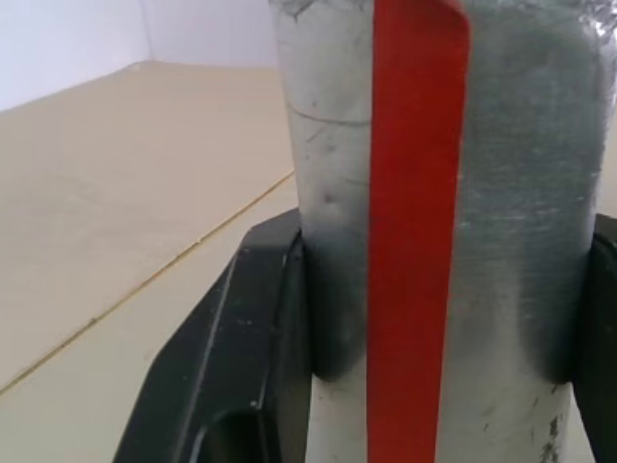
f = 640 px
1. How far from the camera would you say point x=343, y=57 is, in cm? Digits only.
6.5
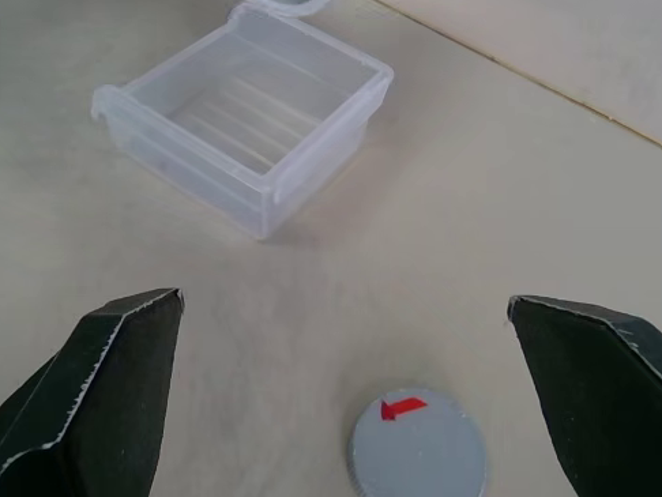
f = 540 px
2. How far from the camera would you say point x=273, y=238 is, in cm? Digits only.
24.7
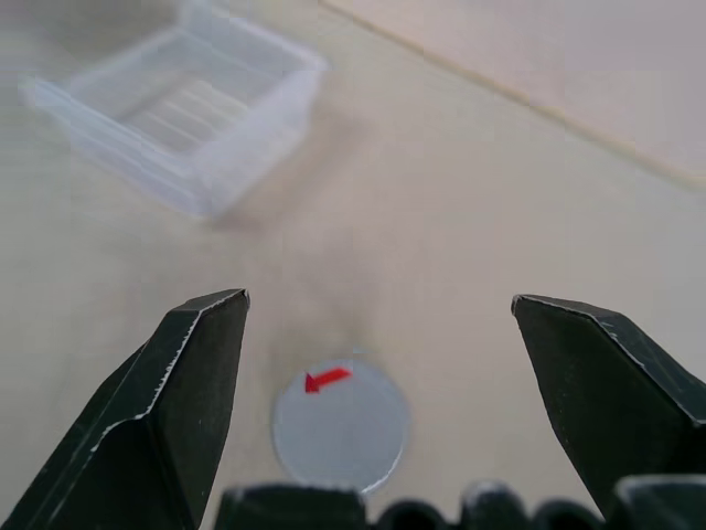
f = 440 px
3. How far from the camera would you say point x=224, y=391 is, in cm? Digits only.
8.5
